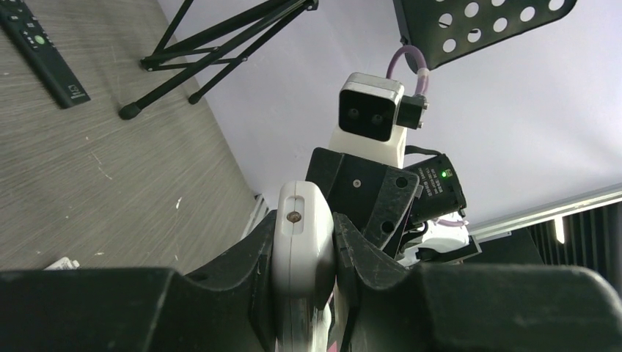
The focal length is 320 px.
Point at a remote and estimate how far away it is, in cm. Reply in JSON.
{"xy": [28, 37], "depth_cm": 32.6}
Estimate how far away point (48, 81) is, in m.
0.338
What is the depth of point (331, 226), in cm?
11.8
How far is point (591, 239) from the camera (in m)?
1.499
